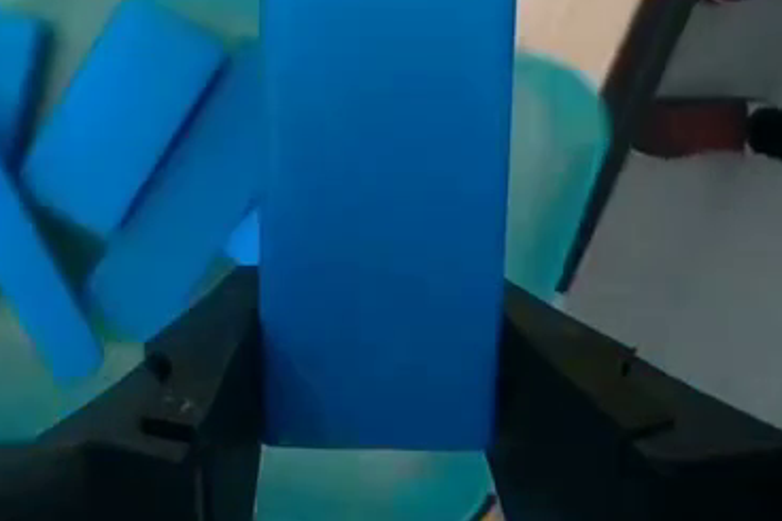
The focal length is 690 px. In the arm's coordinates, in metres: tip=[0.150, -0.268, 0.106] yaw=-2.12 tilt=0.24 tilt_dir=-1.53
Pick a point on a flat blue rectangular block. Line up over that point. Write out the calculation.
Flat blue rectangular block: at (387, 192)
Spot straight below the gripper: (360, 307)
Gap right in the image ≈ -0.004 m
Gap up in the image ≈ 0.023 m
Image right, in the arm's axes = (cos(yaw), sin(yaw)) = (cos(-2.12), sin(-2.12)) = (-0.522, -0.853)
Image up, in the arm's axes = (-sin(yaw), cos(yaw)) = (0.853, -0.522)
Move = gap right × image right + gap up × image up = -0.004 × (-0.522, -0.853) + 0.023 × (0.853, -0.522) = (0.022, -0.009) m
Goal = tip + move = (0.150, -0.268) + (0.022, -0.009) = (0.172, -0.277) m
Length of the move = √(0.022² + (-0.009)²) = 0.024 m
Lined up before the move (within 0.02 m)? 0.024 ≥ 0.02, so no
